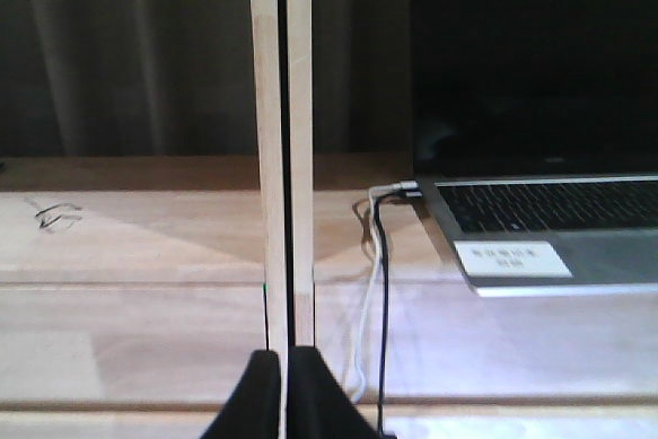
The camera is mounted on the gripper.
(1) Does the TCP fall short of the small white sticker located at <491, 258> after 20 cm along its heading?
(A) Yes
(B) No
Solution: A
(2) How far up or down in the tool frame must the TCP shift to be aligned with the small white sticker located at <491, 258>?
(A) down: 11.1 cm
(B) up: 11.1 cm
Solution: A
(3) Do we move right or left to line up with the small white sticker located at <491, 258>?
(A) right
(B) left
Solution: A
